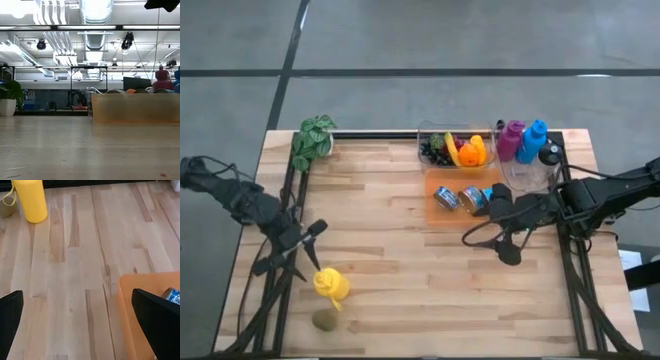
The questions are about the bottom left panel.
> sideways offset the bottle located at (30, 199) vs gripper
Left by 107 millimetres.
> How far is the bottle located at (30, 199) in front of your fingers, counting only the gripper's forward direction?
387 millimetres.
> Quick one: in the hand's frame, is the bottle located at (30, 199) up or down from the tool line, and how far?
Up by 78 millimetres.
